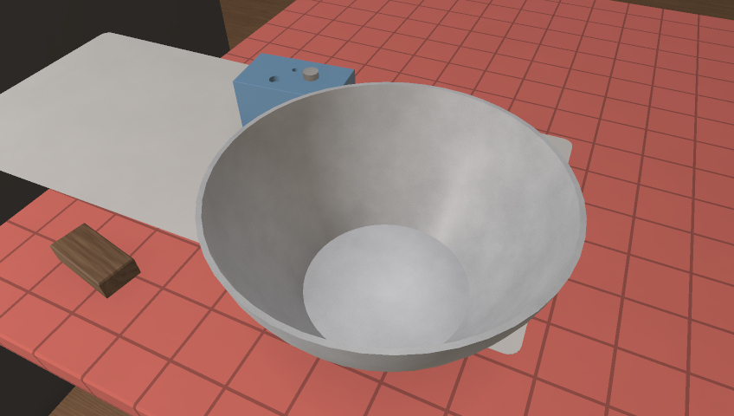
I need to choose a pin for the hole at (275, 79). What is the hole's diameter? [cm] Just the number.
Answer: 1.3
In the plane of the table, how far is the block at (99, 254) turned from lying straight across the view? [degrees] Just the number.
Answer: 36
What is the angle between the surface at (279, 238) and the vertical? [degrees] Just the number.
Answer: 30
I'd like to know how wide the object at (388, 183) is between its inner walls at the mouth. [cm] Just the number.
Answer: 23.6
